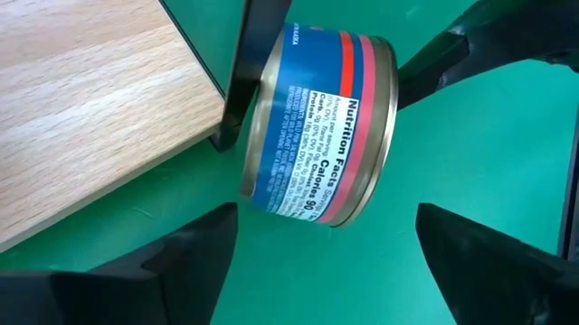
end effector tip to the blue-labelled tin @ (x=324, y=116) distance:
38 millimeters
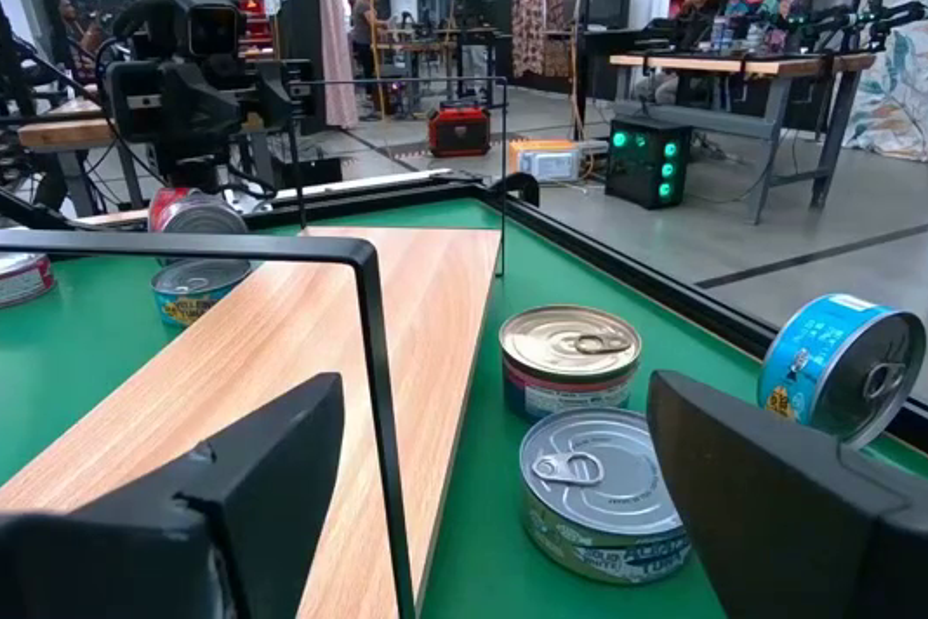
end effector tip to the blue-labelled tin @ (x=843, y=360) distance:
244 millimeters
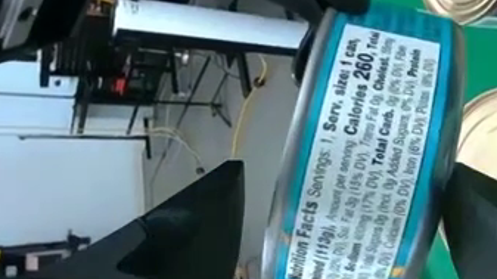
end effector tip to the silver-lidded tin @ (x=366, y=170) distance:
27 millimeters
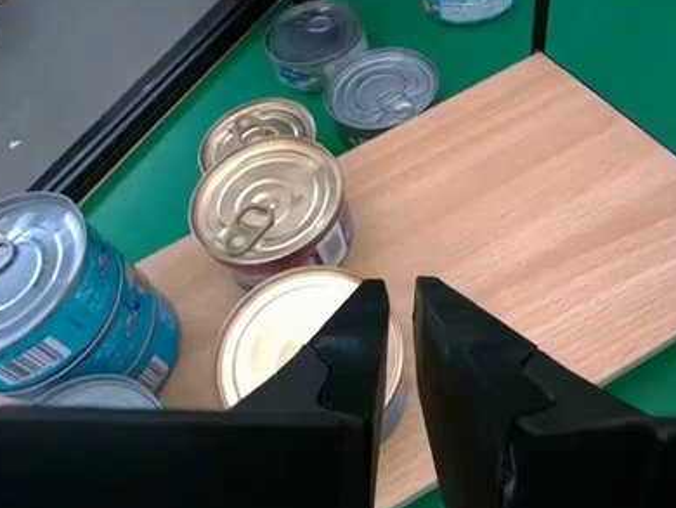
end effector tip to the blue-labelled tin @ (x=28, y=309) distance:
176 millimeters
